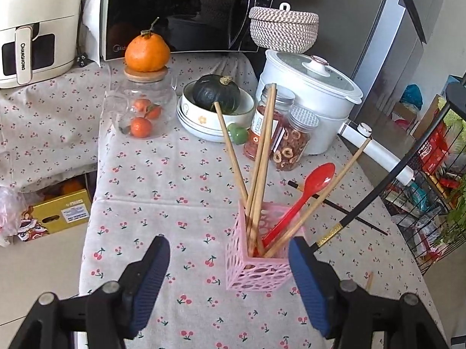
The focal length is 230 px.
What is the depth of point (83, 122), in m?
0.474
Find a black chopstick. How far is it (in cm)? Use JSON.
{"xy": [292, 184], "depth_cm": 43.4}
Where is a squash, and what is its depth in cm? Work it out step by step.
Pixel: (212, 88)
Edge pixels: (193, 88), (240, 98)
Span in pixels = √((240 - 193)² + (98 - 88)²) = 48 px
Real span ≈ 9.5 cm
Depth = focal length · real span / span in pixels = 230 · 9.5 / 48 = 45.5 cm
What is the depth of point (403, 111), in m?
1.944
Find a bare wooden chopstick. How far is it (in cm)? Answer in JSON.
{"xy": [281, 242], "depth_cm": 25.3}
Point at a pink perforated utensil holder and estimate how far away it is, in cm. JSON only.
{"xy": [248, 272], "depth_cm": 23.3}
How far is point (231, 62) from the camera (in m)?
0.656
